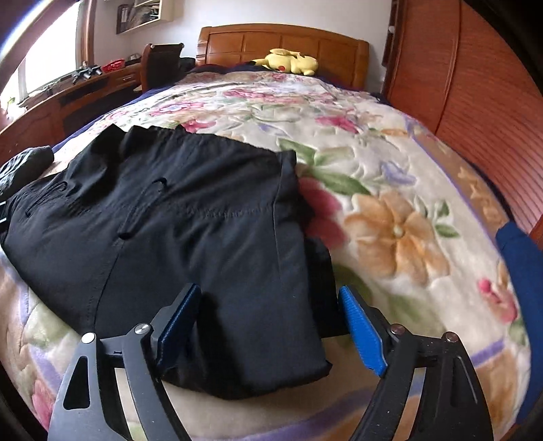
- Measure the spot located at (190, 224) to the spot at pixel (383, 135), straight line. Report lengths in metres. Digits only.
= 0.551
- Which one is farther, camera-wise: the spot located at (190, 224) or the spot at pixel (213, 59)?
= spot at pixel (213, 59)
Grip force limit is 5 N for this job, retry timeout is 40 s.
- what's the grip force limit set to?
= 5 N
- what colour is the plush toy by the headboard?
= Yellow
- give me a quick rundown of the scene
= A bedroom seen from the gripper, with its dark fingers at the bottom of the frame. A dark piece of fabric is spread on a bed with a floral cover, and a soft toy sits near the wooden headboard. There's wooden furniture on both sides and a bright window at the left.
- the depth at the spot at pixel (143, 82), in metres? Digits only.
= 0.879
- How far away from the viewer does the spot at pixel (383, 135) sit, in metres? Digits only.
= 0.474
